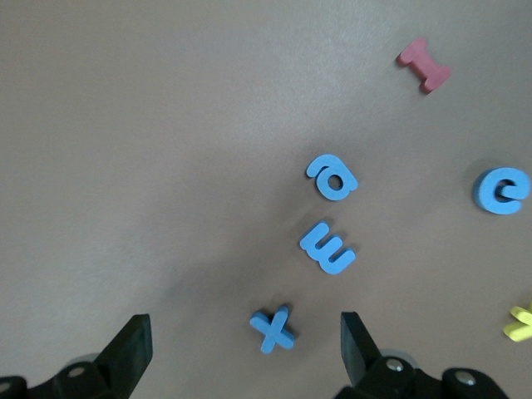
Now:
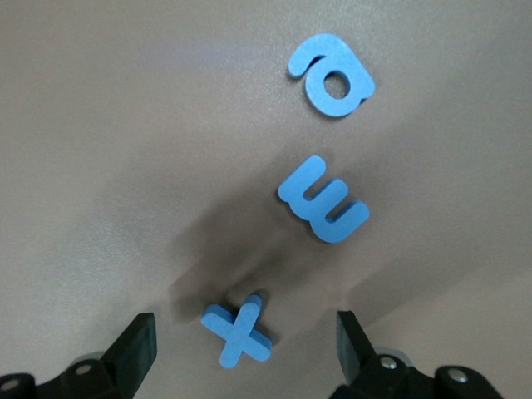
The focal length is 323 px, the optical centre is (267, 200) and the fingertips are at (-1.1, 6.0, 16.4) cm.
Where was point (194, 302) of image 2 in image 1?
[243, 310]
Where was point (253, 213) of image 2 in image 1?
[284, 255]
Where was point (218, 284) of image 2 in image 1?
[260, 299]
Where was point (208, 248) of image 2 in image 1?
[254, 277]
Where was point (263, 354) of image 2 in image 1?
[289, 344]
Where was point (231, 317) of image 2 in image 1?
[269, 320]
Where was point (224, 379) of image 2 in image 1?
[264, 361]
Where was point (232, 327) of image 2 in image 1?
[269, 327]
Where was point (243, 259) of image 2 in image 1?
[276, 283]
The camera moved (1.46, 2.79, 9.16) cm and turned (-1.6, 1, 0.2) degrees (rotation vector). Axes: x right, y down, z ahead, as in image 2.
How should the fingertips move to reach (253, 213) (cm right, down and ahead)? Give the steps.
Same point in image 1: (284, 255)
Lens distortion: small
Without the rotation = (284, 255) rotated by (1.6, -1, -0.2) degrees = (278, 246)
Shift in y = 246 − 213 = 33 px
Pixels from centre = 246 − 200 = 46 px
Depth = (focal length × move down − pixels from centre × move ahead) ÷ shift = (323 × 2.79 − 46 × 9.16) ÷ 33 = (901.17 − 421.36) ÷ 33 = 479.81 ÷ 33 = 14.5 cm
Right of the camera = (x − centre x) × depth ÷ focal length = (253 − 267) × 14.5 ÷ 323 = -0.6 cm
Down from the camera = (y − centre y) × depth ÷ focal length = (213 − 200) × 14.5 ÷ 323 = 0.6 cm
From the fingertips = (right, down, depth) − fingertips = (-0.6, 0.6, 14.5) − (-1.1, 6.0, 16.4) = (0.5, -5.4, -1.9) cm
Between the fingers? no
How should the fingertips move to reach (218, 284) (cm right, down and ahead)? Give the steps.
Same point in image 1: (260, 299)
Lens distortion: small
Without the rotation = (260, 299) rotated by (1.6, -1, -0.2) degrees = (255, 289)
Shift in x = 255 − 218 = 37 px
Pixels from centre = 255 − 267 = -12 px
Depth = (focal length × move right − pixels from centre × move ahead) ÷ shift = (323 × 1.46 − (-12) × 9.16) ÷ 37 = (471.58 − (-109.92)) ÷ 37 = 581.5 ÷ 37 = 15.7 cm
Right of the camera = (x − centre x) × depth ÷ focal length = (218 − 267) × 15.7 ÷ 323 = -2.4 cm
Down from the camera = (y − centre y) × depth ÷ focal length = (284 − 200) × 15.7 ÷ 323 = 4.1 cm
From the fingertips = (right, down, depth) − fingertips = (-2.4, 4.1, 15.7) − (-1.1, 6.0, 16.4) = (-1.3, -1.9, -0.7) cm
Between the fingers? no
